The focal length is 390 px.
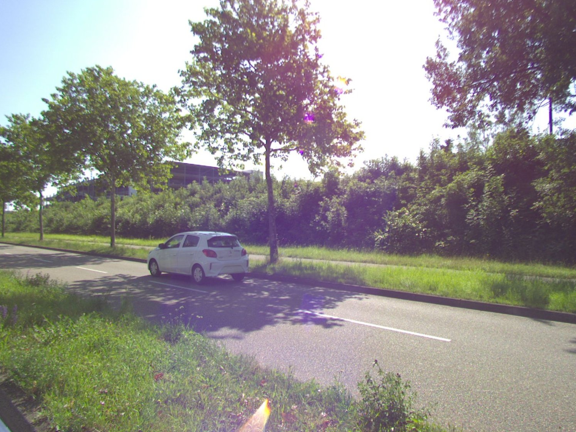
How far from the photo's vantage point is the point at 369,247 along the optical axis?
23699 millimetres

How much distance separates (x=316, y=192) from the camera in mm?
30930

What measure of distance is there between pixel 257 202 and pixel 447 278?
22055mm

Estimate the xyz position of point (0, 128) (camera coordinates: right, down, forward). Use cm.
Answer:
(-2585, -766, 3451)

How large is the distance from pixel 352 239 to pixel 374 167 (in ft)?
30.1

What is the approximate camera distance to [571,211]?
654 inches

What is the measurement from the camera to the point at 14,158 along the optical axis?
110 feet

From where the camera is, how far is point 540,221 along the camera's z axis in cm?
1815

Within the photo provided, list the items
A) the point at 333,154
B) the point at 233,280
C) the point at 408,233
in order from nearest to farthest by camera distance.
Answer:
the point at 233,280 < the point at 333,154 < the point at 408,233

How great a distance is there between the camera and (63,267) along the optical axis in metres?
15.6

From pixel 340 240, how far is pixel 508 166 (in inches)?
430

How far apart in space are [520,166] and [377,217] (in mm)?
8623

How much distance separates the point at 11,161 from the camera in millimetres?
33611

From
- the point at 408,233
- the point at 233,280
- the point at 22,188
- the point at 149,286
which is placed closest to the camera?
the point at 233,280

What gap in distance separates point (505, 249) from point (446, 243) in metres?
3.06

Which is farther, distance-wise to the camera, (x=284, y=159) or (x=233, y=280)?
(x=284, y=159)

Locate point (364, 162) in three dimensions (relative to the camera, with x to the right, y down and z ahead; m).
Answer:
(6.12, -4.16, 30.96)

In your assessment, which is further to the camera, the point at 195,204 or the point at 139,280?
the point at 195,204

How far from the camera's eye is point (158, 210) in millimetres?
47168

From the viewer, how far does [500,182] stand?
68.3ft

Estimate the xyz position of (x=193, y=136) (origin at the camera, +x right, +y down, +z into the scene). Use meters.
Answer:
(-4.05, -3.30, 16.50)

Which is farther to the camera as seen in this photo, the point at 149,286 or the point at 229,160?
the point at 229,160

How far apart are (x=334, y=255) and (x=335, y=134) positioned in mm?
8496
